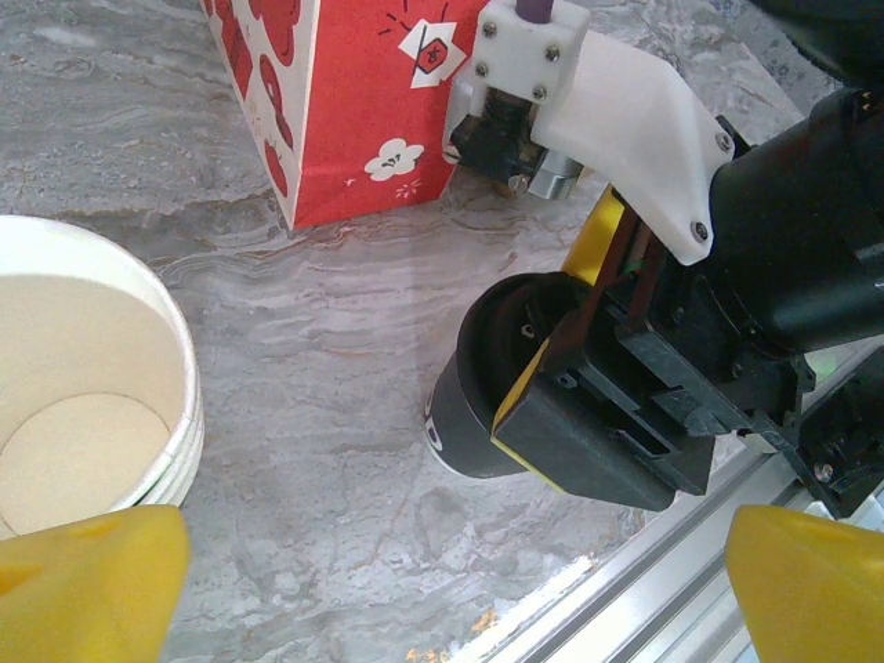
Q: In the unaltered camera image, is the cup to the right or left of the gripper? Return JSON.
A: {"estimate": "left"}
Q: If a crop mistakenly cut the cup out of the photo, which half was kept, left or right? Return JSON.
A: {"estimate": "right"}
